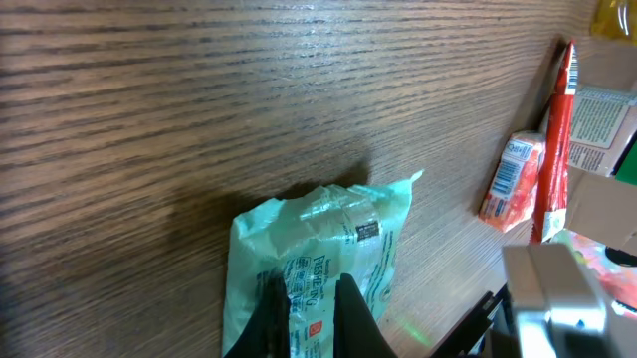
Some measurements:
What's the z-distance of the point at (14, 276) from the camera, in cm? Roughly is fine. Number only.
6
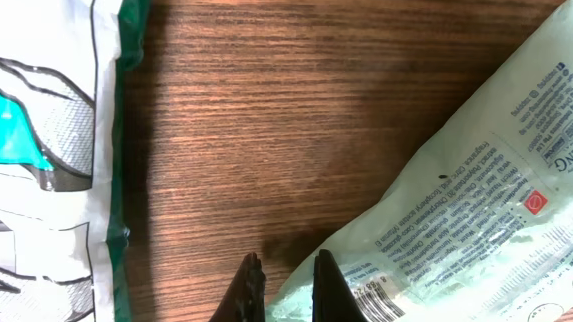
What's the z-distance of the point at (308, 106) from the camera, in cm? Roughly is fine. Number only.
9
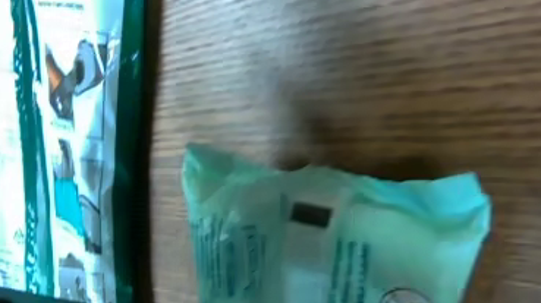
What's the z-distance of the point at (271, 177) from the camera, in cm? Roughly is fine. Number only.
12
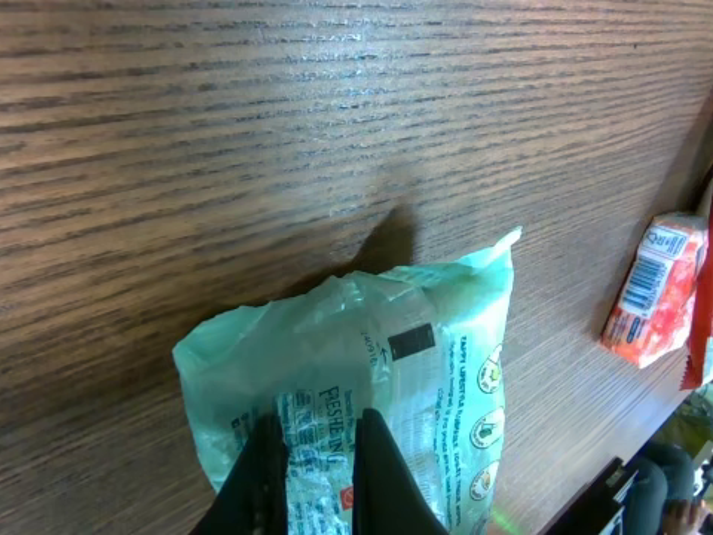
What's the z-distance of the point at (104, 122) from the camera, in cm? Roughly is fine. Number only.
7
